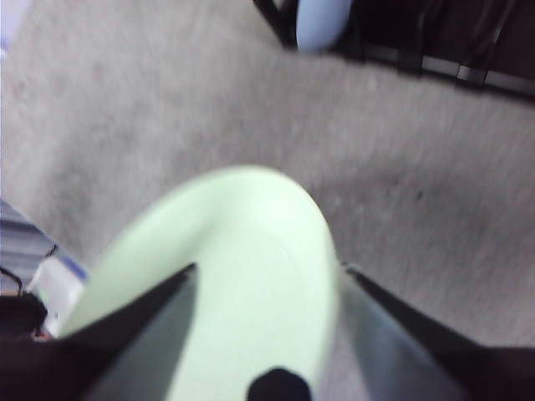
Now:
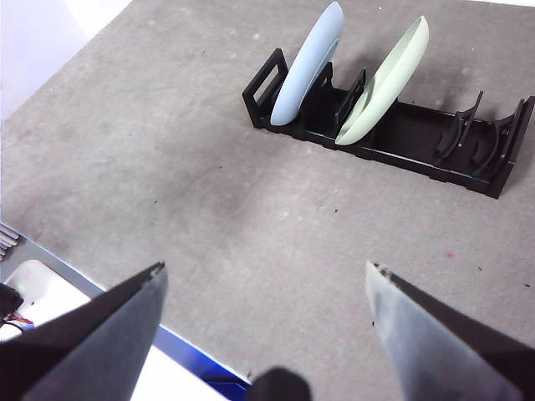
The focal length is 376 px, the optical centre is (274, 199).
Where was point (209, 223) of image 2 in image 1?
hidden
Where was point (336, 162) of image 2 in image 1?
[420, 103]
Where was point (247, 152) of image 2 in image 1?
[277, 95]
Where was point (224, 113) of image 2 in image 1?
[239, 27]
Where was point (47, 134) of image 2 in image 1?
[40, 87]
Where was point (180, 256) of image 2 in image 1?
hidden
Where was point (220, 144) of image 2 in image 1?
[238, 83]
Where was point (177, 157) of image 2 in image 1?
[185, 110]
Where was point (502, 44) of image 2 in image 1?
out of view
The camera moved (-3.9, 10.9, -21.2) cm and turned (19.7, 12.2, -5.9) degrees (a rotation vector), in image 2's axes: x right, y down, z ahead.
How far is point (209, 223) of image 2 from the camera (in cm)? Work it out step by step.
Match in image 1: hidden, so can't triangulate
Estimated depth ~ 58.5 cm
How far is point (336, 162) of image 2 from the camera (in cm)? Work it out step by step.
Match in image 1: (420, 103)
Lens distortion: small
Without the rotation = (420, 103) rotated by (-19.7, -12.2, 5.9) degrees = (333, 247)
Disparity in y = 247 - 162 = 85 px
Pixels from centre = 247 - 199 = 48 px
Depth = (focal length * move down - pixels from centre * move ahead) / disparity = (376 * 10.9 - 48 * (-21.2)) / 85 = (4098.4 - (-1017.6)) / 85 = 5116 / 85 = 60.2 cm
